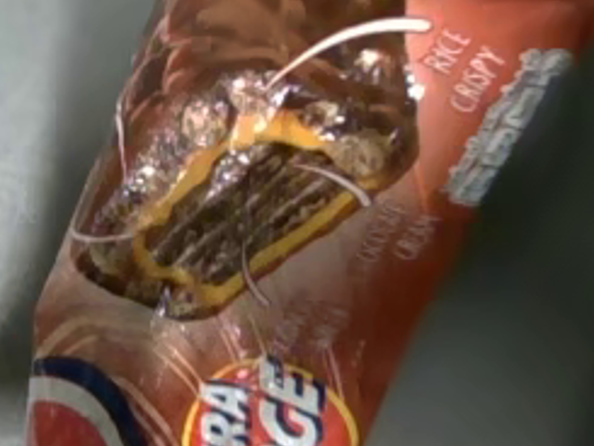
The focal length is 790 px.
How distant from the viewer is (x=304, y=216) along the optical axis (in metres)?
0.086

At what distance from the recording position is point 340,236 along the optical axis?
86mm

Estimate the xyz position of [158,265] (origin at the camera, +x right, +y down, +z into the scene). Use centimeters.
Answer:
(-1.5, 0.5, 8.4)

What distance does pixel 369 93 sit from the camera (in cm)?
8.6

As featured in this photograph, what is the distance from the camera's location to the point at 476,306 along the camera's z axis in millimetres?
108

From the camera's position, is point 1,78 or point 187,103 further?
point 1,78

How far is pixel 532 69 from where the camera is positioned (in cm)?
9.0

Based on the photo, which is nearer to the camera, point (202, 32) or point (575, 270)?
point (202, 32)

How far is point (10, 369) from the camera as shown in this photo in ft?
0.362

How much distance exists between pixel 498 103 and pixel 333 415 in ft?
0.127

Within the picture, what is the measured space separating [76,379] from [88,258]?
0.53 inches

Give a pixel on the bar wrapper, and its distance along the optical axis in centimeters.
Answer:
(236, 321), 8.5 centimeters

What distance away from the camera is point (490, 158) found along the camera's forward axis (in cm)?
9.0

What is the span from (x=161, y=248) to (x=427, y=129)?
3.1 cm

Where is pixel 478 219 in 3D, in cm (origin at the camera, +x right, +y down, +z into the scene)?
(2.4, 0.0, 10.7)

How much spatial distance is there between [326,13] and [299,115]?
1.1 centimetres

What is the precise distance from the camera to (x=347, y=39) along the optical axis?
0.085 metres
